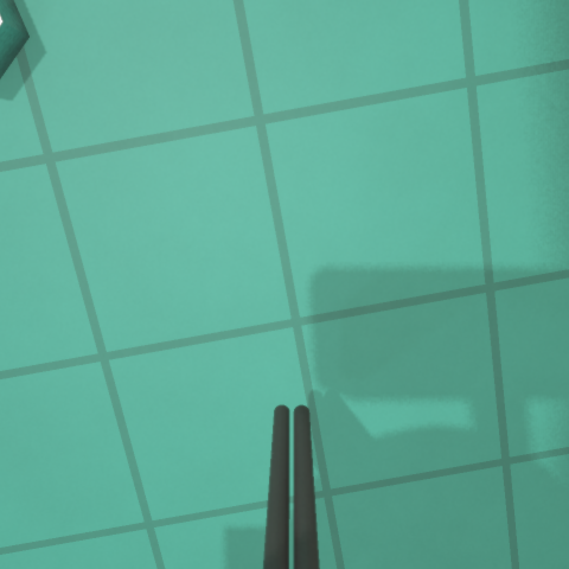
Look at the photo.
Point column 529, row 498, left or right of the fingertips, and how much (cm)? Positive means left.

-7.4

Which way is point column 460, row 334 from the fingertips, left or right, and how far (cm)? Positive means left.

-4.8

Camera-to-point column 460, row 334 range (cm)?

14.7

